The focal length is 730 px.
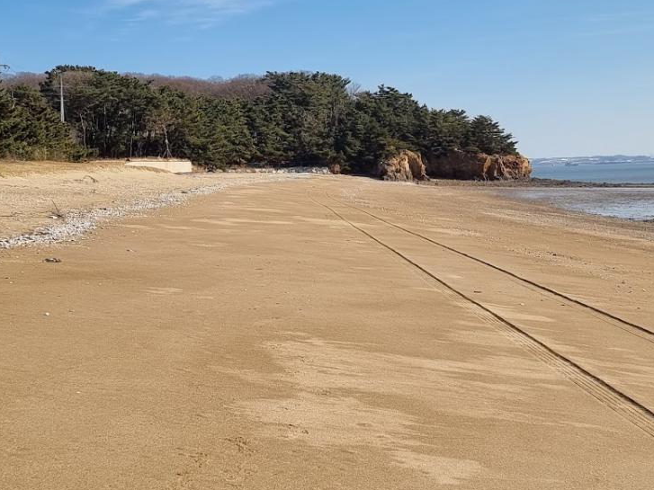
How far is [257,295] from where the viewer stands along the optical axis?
8713 millimetres

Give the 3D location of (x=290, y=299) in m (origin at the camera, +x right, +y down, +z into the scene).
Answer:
(-0.43, 0.64, 8.60)

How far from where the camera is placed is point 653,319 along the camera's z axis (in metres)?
9.02

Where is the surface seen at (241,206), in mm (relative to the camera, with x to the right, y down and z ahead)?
(-2791, -1278, 24051)

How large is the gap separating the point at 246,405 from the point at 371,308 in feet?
12.6

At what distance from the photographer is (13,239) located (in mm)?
11791

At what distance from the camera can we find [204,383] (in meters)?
5.23

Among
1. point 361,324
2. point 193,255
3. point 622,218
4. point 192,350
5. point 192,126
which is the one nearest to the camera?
point 192,350

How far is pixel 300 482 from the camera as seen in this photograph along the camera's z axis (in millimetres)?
3752

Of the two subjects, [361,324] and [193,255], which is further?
[193,255]

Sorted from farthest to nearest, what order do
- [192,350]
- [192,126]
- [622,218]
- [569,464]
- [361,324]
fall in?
[192,126] > [622,218] > [361,324] > [192,350] > [569,464]

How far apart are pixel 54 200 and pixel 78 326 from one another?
16.0 meters

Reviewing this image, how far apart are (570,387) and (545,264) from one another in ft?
28.9

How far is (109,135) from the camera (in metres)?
72.9

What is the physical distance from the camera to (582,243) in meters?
20.3

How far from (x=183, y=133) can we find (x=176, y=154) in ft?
8.34

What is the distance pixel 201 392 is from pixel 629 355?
4244 mm

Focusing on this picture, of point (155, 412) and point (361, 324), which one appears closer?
point (155, 412)

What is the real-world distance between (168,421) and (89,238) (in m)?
9.02

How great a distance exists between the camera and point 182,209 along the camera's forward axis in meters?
21.1

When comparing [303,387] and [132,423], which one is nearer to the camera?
[132,423]

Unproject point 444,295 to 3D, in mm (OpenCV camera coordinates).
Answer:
(1566, 664, 9697)

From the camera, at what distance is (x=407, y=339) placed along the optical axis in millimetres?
7132
